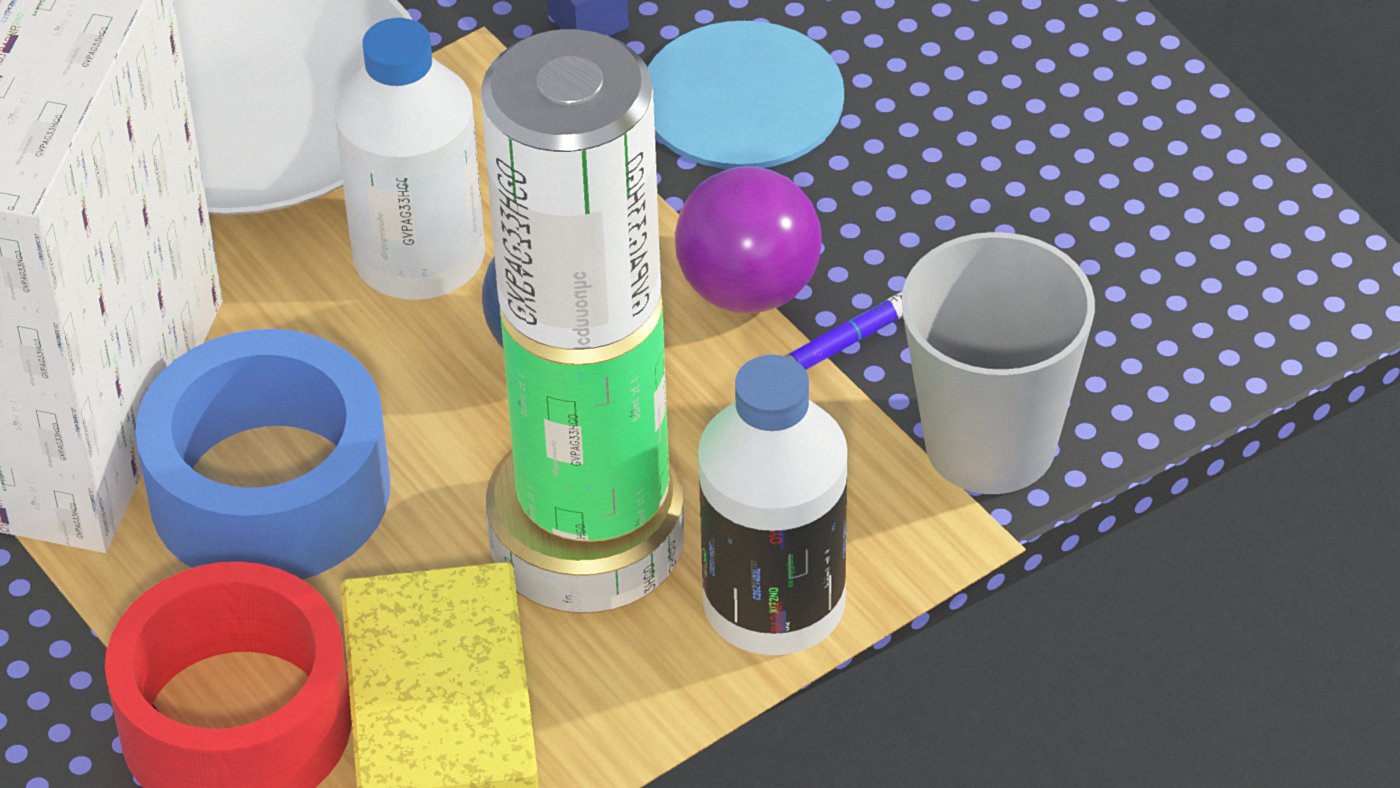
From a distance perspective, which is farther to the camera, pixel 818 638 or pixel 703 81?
pixel 703 81

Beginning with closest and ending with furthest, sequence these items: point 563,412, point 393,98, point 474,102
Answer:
1. point 563,412
2. point 393,98
3. point 474,102

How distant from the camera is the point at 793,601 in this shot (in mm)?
1678

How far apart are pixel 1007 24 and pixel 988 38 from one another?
0.045 feet

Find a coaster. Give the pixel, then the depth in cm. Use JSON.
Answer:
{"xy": [744, 94], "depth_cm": 192.3}

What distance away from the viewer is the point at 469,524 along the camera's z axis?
5.759ft

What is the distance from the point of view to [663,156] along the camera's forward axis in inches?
74.89

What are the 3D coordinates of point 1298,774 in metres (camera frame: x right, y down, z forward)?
(0.357, 0.227, 2.392)

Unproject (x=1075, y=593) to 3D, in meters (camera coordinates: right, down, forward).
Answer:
(0.233, 0.124, 2.486)

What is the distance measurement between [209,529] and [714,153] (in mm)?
333

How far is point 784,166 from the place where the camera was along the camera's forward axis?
1.90 m

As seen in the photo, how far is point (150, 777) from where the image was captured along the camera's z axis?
165.2cm

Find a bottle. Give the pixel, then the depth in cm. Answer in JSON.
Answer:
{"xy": [409, 167], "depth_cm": 177.9}

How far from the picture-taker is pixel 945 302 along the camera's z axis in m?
1.75

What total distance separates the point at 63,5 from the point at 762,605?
384 mm

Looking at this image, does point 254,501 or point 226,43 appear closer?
point 254,501

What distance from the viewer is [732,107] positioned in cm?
191.7

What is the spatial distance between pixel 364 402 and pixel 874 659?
2.545 ft

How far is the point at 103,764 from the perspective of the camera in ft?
5.50
